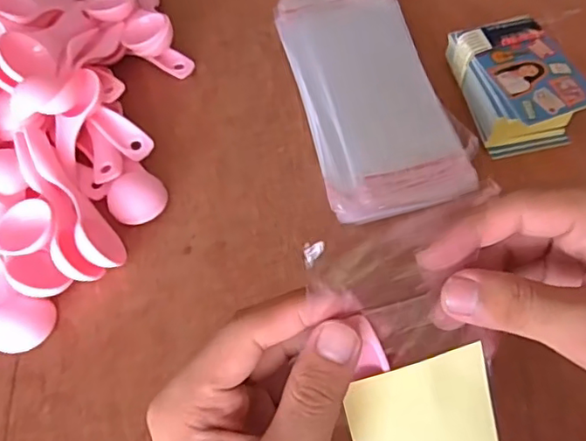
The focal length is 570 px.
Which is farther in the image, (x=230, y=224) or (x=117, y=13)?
(x=117, y=13)

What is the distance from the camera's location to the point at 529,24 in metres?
0.41

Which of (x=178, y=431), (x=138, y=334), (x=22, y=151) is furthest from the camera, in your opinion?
(x=22, y=151)

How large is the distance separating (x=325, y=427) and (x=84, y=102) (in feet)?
0.98

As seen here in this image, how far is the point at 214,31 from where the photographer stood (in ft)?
1.61

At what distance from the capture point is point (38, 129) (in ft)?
1.34

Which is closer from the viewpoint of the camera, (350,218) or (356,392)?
(356,392)

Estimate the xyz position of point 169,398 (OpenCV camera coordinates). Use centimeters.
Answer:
(-4.1, 6.2, 20.3)

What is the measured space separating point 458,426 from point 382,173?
0.18 meters

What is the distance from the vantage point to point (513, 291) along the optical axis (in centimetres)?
20.0

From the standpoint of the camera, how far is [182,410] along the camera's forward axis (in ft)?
0.65

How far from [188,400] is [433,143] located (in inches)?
9.55

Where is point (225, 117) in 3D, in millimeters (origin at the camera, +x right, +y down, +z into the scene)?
(-47, -75, 440)

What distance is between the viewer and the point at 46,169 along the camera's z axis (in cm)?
38.7

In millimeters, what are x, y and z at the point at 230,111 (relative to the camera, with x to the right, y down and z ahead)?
(-44, -80, 442)

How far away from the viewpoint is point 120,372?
34.3cm

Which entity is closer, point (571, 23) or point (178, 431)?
point (178, 431)

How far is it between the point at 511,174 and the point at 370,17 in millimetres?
167

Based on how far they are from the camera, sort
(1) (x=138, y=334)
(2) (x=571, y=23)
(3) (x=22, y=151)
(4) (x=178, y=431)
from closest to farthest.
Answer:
(4) (x=178, y=431)
(1) (x=138, y=334)
(3) (x=22, y=151)
(2) (x=571, y=23)

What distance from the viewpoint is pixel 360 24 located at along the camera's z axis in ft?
1.46

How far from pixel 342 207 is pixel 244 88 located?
5.70 inches

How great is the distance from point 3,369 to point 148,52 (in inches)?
9.70

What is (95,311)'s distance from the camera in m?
0.36
